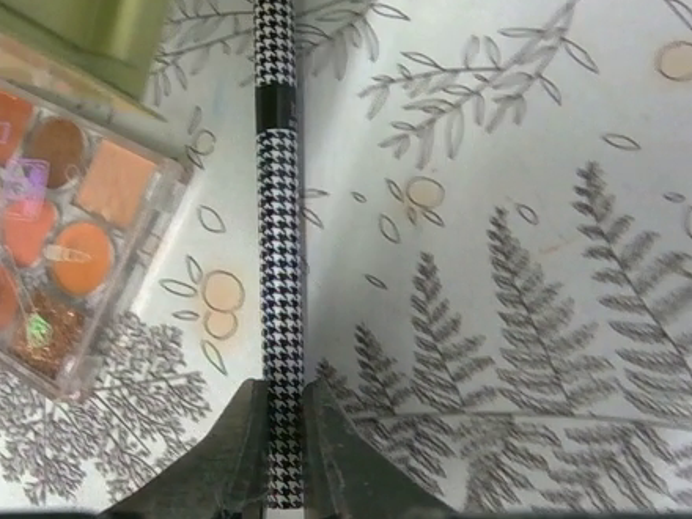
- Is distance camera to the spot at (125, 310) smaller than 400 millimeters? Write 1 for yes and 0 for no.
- 1
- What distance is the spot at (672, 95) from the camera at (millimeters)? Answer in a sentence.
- The z-distance from the camera to the spot at (672, 95) is 143 millimeters.
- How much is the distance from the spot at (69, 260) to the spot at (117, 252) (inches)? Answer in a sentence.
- The estimated distance from the spot at (117, 252) to the spot at (69, 260) is 0.5 inches.
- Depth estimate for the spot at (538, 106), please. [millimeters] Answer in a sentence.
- Along the camera's viewing axis, the spot at (538, 106) is 149 millimeters out.
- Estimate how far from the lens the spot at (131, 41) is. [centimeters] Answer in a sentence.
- The depth of the spot at (131, 41) is 7.4 centimeters.
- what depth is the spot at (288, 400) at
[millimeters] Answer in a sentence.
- The range from the camera to the spot at (288, 400) is 144 millimeters.
